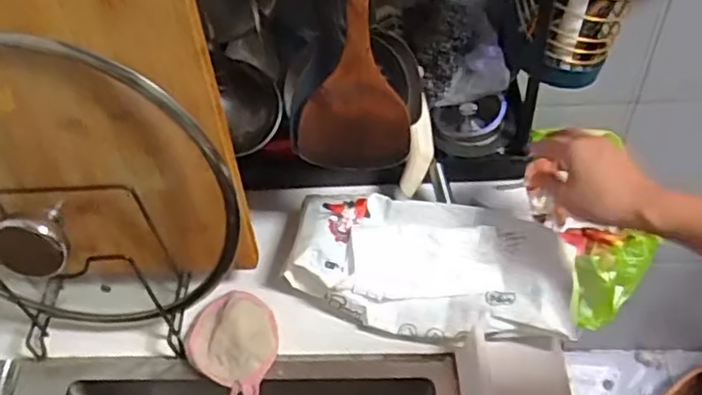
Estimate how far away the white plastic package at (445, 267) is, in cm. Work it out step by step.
Endpoints: (289, 254), (572, 290)
Physical span ≈ 28.5 cm
Apparent span = √((572 - 289)² + (290 - 254)²) = 285 px
Focal length ≈ 660 px
Depth = focal length × physical span / apparent span = 660 × 28.5 / 285 = 66.0 cm
